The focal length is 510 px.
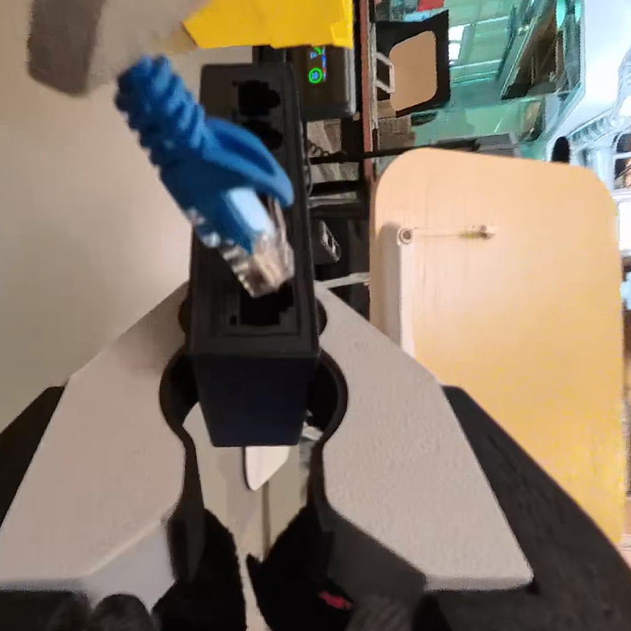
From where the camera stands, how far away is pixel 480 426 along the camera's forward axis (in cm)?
8.8

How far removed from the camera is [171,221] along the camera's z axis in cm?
29.7

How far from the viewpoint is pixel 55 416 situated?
0.082 metres

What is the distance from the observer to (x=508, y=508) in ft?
0.242

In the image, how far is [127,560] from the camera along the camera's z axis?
0.203ft

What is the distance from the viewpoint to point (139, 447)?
78 mm
